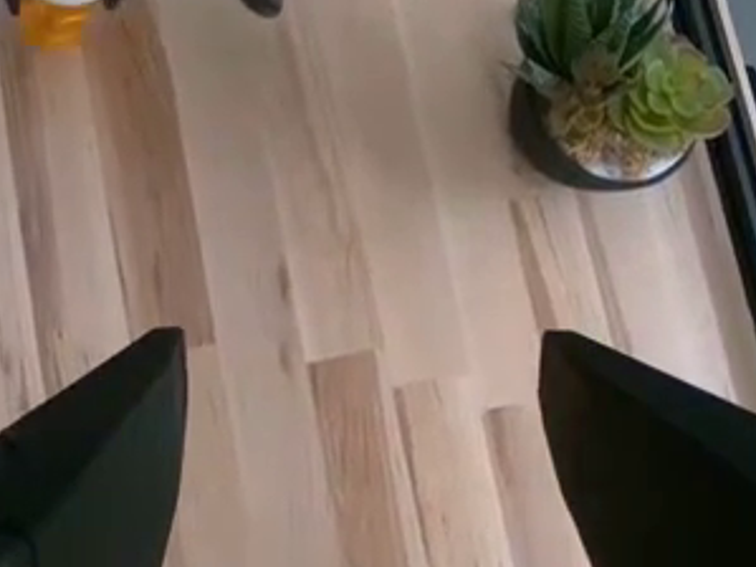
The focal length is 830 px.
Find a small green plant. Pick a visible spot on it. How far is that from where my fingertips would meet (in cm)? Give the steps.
Where the fingertips would meet: pixel (377, 359), depth ≈ 10.9 cm
Small green plant: pixel (633, 92), depth ≈ 41.5 cm
Forward = object depth - fingertip depth = 41.5 - 10.9 = 30.6 cm
Right of the fingertips ≈ 15.9 cm
Down from the fingertips ≈ -8.2 cm
Total distance = sqrt(forward^2 + right^2 + down^2) = sqrt(30.6^2 + 15.9^2 + (-8.2)^2) = 35.4 cm
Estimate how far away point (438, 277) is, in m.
0.457
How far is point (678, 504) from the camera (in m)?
0.075
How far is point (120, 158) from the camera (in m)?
0.434
